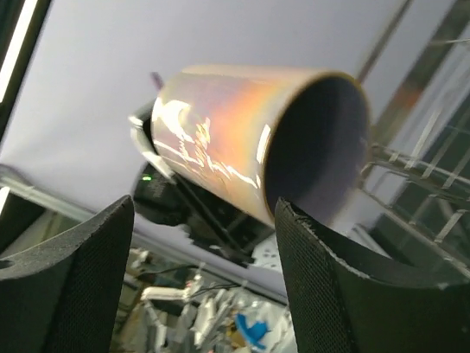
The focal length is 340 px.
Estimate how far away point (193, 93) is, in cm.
20.6
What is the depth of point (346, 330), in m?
0.07
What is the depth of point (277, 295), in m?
0.90
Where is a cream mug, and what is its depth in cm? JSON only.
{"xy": [257, 135], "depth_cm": 15.7}
